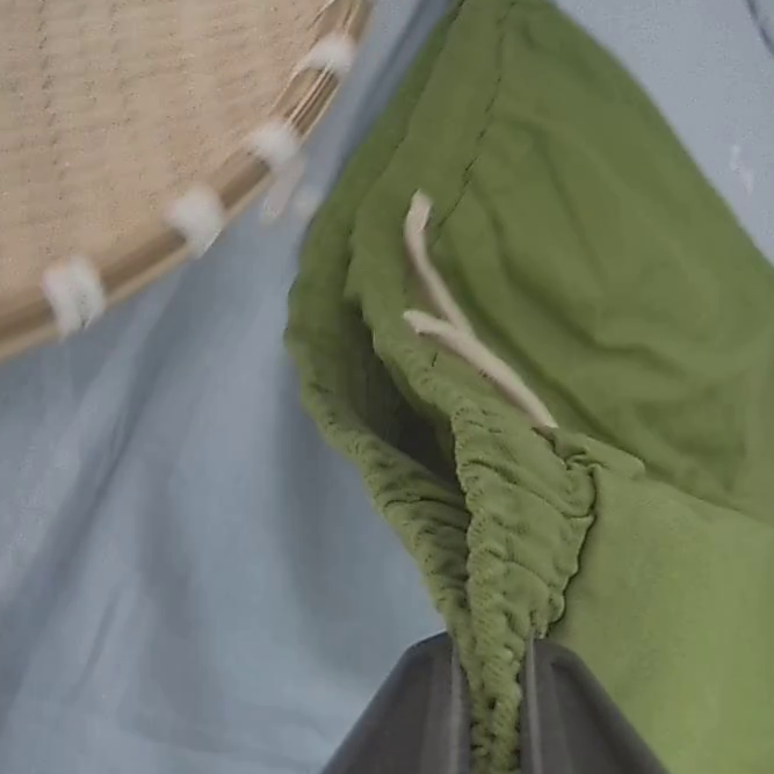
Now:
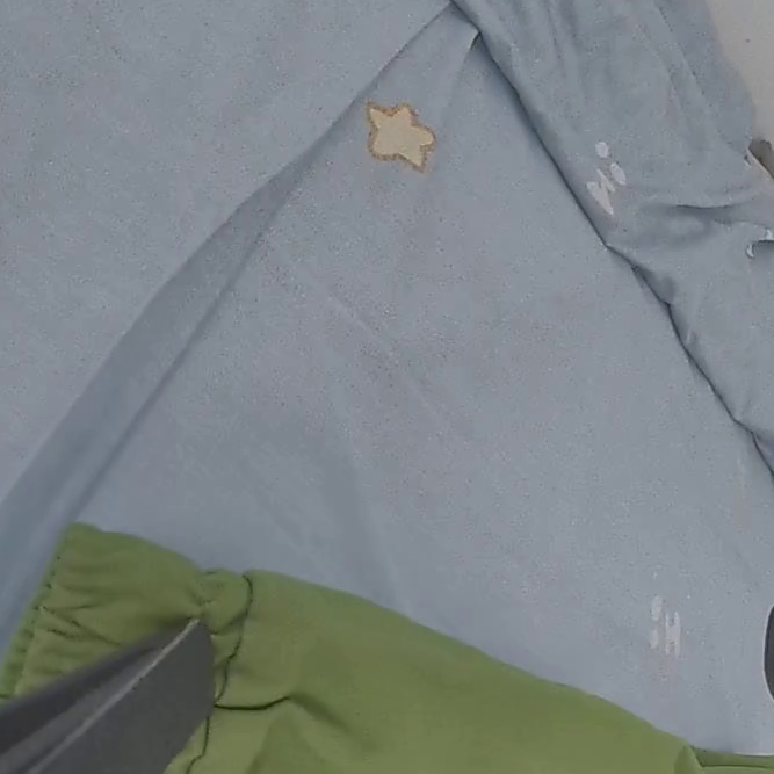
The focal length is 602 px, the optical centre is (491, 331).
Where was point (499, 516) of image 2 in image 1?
[642, 24]
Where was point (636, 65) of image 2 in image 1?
out of view
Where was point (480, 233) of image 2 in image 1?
out of view
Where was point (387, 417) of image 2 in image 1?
out of view
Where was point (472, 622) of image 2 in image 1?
[631, 61]
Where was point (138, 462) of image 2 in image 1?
out of view
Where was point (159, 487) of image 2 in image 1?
out of view
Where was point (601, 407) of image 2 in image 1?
[698, 15]
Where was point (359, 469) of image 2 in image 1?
out of view
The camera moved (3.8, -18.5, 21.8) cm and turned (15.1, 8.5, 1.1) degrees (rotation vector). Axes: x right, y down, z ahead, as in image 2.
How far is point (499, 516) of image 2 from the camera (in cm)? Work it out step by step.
Same point in image 1: (642, 24)
Lens distortion: too large to triangulate
Estimated depth ≈ 23.7 cm
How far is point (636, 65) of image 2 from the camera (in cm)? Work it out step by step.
Same point in image 1: out of view, so can't triangulate
Estimated depth ≈ 37.7 cm
